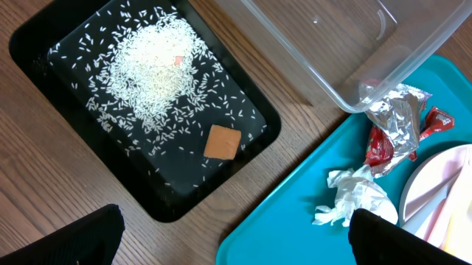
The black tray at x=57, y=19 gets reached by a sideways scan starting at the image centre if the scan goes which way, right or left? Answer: left
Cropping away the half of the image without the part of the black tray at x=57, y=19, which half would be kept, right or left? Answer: left
